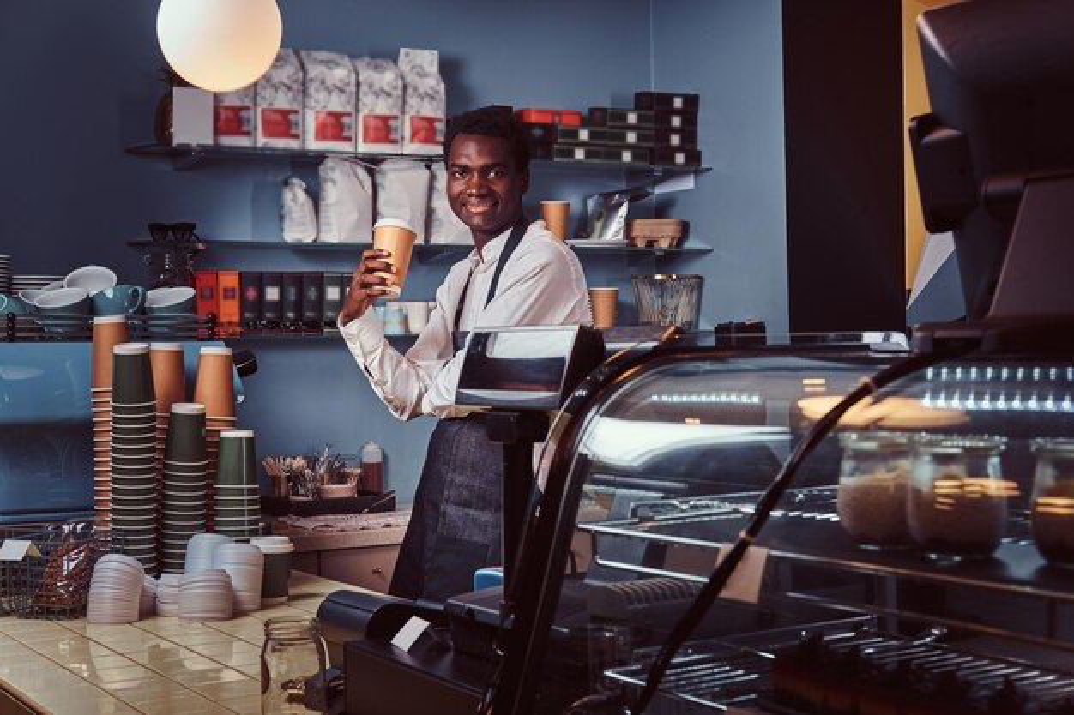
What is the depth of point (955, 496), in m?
1.370
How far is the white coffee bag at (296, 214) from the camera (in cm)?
579.7
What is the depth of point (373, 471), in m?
5.969
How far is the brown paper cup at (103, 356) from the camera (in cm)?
359.8
